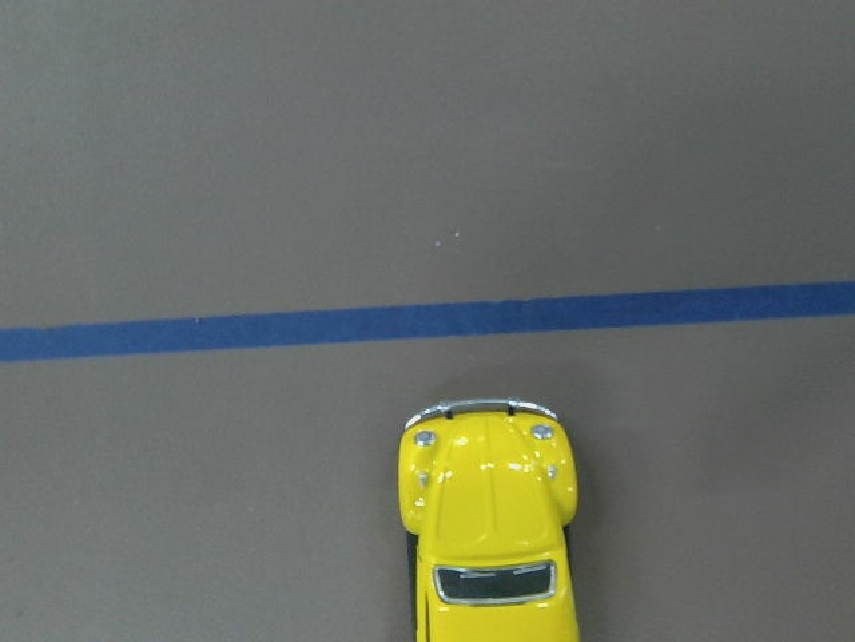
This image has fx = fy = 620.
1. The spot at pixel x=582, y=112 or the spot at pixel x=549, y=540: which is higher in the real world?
The spot at pixel x=549, y=540.
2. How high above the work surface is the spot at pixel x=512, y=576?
3 cm.
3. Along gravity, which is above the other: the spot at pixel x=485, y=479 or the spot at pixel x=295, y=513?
The spot at pixel x=485, y=479.
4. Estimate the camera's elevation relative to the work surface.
18 cm.
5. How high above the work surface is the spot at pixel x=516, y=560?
3 cm.
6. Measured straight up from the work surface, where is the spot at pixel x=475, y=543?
3 cm.
